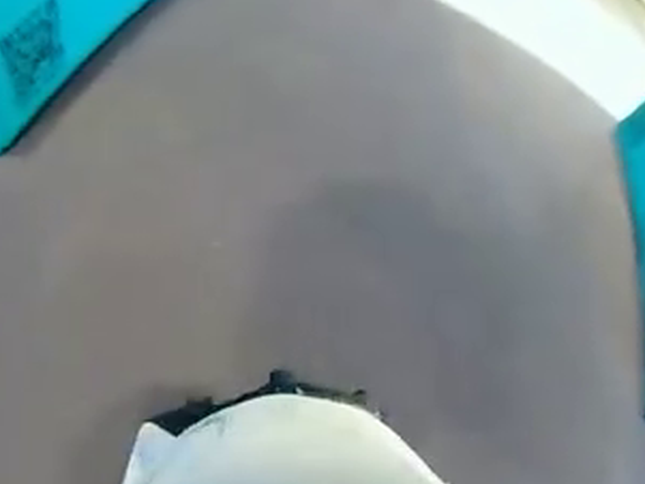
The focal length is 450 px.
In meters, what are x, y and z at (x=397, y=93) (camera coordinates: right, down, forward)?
(0.049, -0.099, 0.282)

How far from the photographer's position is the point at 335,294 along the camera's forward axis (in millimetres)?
197

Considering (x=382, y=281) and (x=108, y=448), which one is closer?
(x=108, y=448)

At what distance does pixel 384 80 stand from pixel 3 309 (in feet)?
0.83

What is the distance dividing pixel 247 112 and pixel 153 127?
5.0 cm

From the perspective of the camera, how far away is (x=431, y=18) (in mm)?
357

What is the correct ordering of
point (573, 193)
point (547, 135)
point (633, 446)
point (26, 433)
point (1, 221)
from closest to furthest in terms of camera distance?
point (26, 433) < point (1, 221) < point (633, 446) < point (573, 193) < point (547, 135)

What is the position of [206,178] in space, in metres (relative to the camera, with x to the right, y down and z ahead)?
(-0.053, -0.031, 0.207)

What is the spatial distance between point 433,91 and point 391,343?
0.19 metres

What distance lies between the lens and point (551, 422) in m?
0.20

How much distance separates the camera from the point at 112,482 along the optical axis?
13.3cm

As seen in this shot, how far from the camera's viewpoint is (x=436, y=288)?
0.22 meters

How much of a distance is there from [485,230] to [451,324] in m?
0.07

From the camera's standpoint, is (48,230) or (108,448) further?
(48,230)

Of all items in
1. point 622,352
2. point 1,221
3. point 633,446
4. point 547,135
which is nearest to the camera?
point 1,221

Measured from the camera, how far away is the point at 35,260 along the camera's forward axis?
0.17 m

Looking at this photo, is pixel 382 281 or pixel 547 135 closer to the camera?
pixel 382 281

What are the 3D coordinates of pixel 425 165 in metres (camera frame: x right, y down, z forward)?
(0.059, -0.045, 0.255)

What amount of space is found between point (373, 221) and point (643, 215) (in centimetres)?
25.7

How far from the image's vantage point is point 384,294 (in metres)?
0.20

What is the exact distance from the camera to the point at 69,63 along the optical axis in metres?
0.21

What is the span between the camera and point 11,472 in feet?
0.40

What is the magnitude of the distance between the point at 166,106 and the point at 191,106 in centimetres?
1.4
